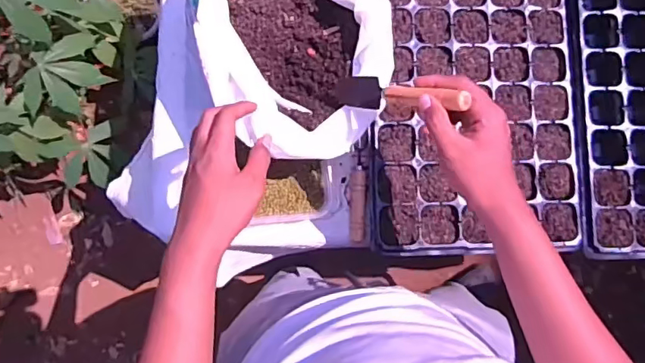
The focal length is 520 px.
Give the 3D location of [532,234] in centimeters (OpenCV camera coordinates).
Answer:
(17.9, 4.4, 44.4)

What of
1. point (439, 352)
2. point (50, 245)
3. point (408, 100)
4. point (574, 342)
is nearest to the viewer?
point (439, 352)

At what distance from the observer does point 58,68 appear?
3.004ft

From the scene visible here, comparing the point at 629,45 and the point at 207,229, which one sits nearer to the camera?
the point at 207,229

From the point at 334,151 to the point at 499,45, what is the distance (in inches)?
11.29

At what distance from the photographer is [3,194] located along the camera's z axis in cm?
139.6

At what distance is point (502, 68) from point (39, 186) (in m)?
1.188

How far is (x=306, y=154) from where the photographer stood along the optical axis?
0.563 metres

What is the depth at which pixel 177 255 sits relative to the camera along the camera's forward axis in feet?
1.469

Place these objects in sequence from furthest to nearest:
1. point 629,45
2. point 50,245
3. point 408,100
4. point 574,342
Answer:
point 50,245
point 629,45
point 408,100
point 574,342

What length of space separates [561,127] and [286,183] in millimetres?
370

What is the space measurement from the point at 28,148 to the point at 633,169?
101.6 centimetres

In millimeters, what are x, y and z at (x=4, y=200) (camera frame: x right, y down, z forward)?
(-828, 44, 1392)

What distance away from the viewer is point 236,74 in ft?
1.847

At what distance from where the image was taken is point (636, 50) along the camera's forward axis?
0.662m

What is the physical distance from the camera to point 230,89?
56.9 centimetres

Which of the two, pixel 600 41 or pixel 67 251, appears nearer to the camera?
pixel 600 41

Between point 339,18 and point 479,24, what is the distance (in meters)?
0.215

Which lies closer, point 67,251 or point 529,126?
point 529,126

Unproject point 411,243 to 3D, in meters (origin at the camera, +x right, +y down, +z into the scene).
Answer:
(0.113, 0.076, 0.658)

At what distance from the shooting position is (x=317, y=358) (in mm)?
399

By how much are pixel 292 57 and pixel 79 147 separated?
0.651m

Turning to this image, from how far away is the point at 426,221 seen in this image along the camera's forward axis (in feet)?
2.169
